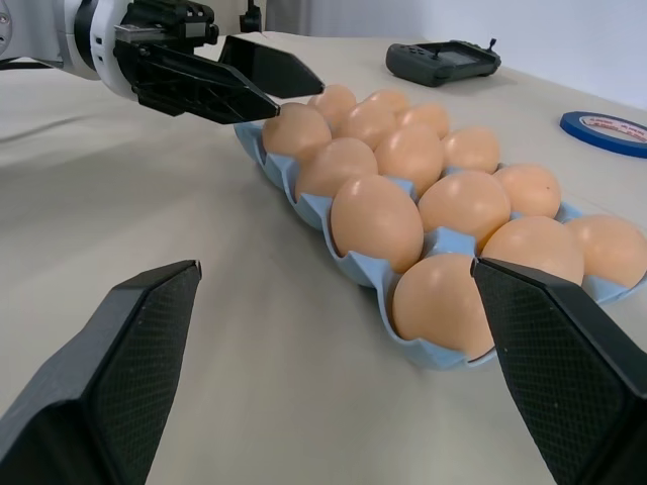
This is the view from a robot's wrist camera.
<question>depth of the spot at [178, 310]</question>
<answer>8.7cm</answer>
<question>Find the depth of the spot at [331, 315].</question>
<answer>18.6cm</answer>
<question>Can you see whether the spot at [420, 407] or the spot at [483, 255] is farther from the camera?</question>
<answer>the spot at [483, 255]</answer>
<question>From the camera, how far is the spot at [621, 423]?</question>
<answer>5.6cm</answer>
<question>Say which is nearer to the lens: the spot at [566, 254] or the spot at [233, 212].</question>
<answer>the spot at [566, 254]</answer>
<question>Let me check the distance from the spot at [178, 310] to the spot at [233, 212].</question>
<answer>16.5cm</answer>
